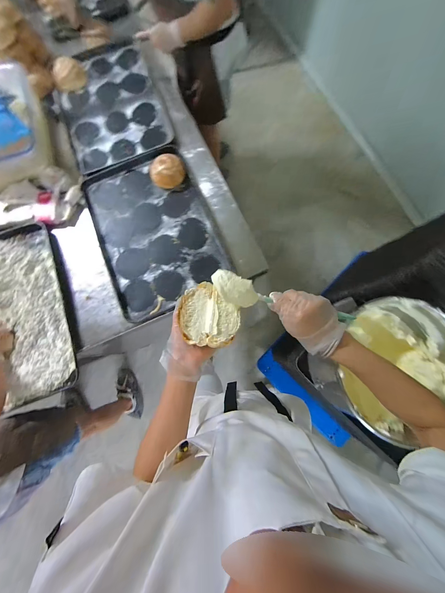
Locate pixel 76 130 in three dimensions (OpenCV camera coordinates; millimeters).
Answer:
(-580, -659, 901)

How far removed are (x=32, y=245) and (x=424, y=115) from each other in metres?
2.197

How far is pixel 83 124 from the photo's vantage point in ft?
2.962

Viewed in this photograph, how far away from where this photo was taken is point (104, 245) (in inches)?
31.76

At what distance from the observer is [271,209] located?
156.1cm

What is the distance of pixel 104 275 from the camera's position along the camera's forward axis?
78.9 centimetres

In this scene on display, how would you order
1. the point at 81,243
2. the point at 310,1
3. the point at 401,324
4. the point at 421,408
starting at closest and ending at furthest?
1. the point at 421,408
2. the point at 401,324
3. the point at 81,243
4. the point at 310,1

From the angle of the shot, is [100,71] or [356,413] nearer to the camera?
[356,413]

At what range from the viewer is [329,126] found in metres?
1.951

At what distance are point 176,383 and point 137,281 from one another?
0.460 m

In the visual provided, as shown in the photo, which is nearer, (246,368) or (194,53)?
(194,53)

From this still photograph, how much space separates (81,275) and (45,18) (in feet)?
3.814

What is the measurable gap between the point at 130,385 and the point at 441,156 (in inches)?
92.30

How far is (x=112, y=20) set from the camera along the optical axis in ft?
3.289

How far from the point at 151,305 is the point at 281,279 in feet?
3.442

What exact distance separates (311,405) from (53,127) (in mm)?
1692

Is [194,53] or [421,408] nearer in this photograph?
[421,408]

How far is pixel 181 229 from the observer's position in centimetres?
81.2

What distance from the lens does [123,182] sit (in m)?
0.857

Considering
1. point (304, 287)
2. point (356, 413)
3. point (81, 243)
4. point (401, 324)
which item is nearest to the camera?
point (356, 413)

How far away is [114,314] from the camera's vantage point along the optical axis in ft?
2.467

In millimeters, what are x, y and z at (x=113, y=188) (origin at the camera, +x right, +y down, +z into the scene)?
(-410, -406, 853)

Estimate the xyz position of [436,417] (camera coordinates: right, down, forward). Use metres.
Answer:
(0.327, 0.186, 0.348)
